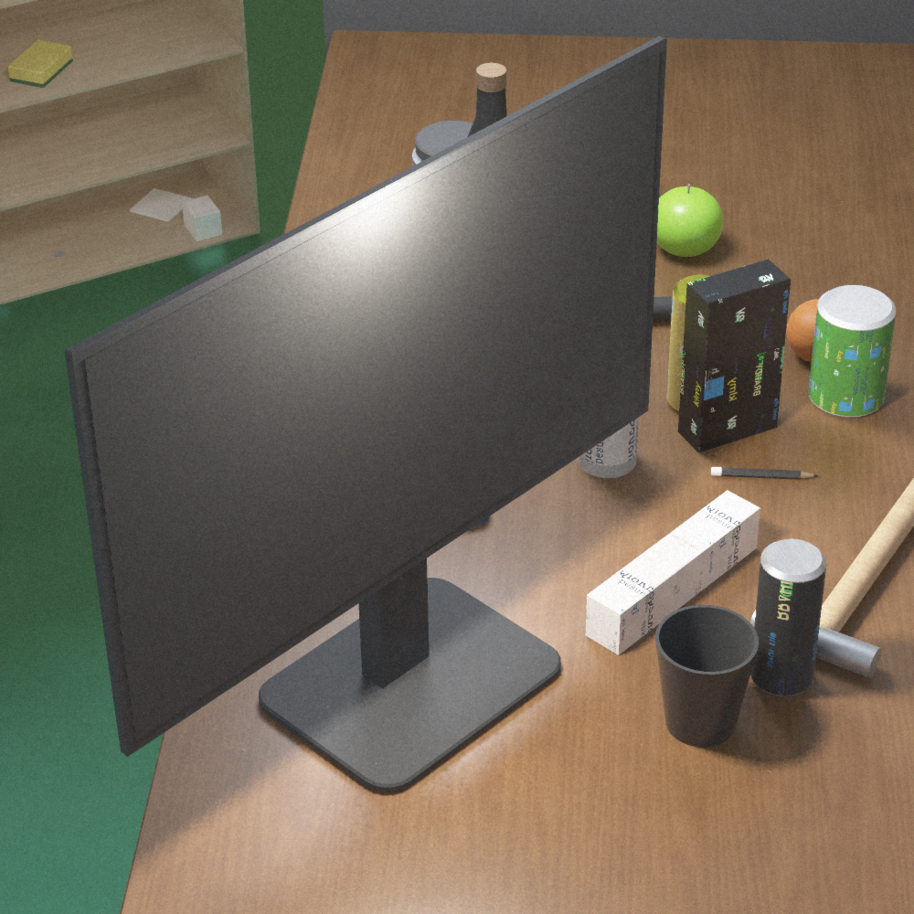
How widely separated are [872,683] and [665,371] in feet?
1.549

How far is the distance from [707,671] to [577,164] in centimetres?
43.7

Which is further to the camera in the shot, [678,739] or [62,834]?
[62,834]

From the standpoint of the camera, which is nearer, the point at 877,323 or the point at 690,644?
the point at 690,644

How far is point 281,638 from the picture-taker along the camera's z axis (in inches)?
69.87

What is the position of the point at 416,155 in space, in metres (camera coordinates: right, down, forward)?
(-0.043, -0.321, 2.457)

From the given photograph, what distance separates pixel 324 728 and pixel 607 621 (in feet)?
0.851

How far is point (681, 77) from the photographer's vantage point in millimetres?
2775

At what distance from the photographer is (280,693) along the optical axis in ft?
6.317

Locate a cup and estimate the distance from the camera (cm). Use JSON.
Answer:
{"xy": [704, 649], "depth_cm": 190.1}

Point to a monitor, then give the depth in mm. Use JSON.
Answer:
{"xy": [372, 431], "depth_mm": 1746}

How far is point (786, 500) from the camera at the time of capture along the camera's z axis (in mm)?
2136

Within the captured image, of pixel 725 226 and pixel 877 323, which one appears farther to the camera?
pixel 725 226

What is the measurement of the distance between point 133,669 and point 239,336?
0.260m

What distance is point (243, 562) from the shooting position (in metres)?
1.700

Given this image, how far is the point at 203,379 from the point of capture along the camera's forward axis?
1579 mm

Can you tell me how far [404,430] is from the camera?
1775 mm

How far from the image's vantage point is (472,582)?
2.049 m

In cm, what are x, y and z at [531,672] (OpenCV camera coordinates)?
(6.3, 18.1, 194.2)
